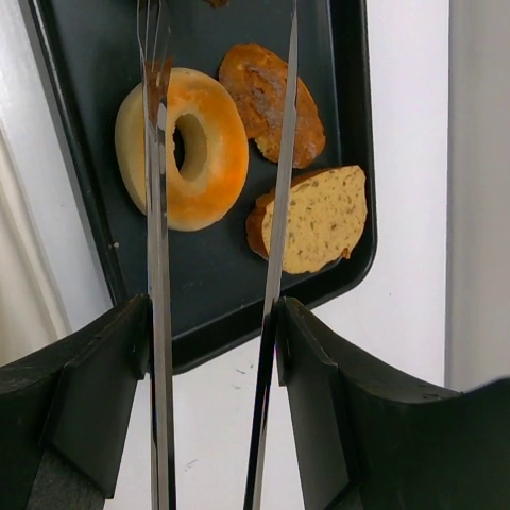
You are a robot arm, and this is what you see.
1. If the tan bread slice located at 328,207 slid steadily rightward across the picture while the doughnut located at 203,188 stayed put, would their side-to-side gap shrink at first?
no
2. To separate the tan bread slice located at 328,207 from the doughnut located at 203,188 by inserting the gripper between them, on which side of the tan bread slice located at 328,207 does it enter in the image, left or right?
left
